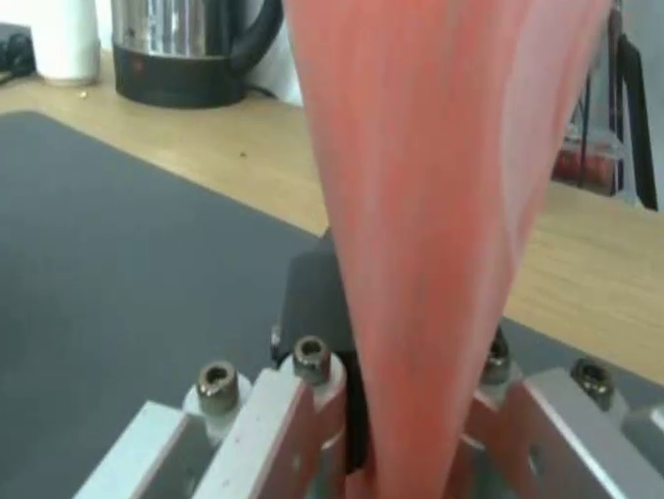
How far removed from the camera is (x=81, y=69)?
53.9 centimetres

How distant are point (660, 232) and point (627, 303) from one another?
6.07 inches

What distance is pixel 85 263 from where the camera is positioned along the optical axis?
0.260 meters

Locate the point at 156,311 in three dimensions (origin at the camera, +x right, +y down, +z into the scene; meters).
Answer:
(-0.088, 0.023, 0.235)

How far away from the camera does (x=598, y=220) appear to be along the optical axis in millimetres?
407

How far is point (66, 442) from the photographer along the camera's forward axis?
17.0 centimetres

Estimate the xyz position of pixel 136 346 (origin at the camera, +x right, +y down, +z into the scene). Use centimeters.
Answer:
(-8.9, 3.3, 21.3)

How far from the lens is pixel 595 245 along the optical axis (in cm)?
36.1

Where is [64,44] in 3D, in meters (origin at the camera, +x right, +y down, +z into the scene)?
(-0.302, -0.174, 0.524)

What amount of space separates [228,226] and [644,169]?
208.7cm

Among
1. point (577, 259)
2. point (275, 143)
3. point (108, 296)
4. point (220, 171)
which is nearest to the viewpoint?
point (108, 296)

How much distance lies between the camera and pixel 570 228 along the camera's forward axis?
1.252ft

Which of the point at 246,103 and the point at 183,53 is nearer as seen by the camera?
the point at 183,53

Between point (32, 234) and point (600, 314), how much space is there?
0.346 meters

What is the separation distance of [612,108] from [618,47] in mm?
246

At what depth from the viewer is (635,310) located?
290 millimetres

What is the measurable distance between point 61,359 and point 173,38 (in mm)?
367

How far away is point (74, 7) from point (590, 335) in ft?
1.836

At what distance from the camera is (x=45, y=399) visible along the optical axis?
0.602 feet

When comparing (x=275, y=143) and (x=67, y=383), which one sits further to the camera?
(x=275, y=143)

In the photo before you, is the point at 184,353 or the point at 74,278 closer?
the point at 184,353

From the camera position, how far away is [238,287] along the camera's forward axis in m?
0.258

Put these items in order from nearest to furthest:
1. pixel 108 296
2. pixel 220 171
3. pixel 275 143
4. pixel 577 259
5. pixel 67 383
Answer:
pixel 67 383
pixel 108 296
pixel 577 259
pixel 220 171
pixel 275 143
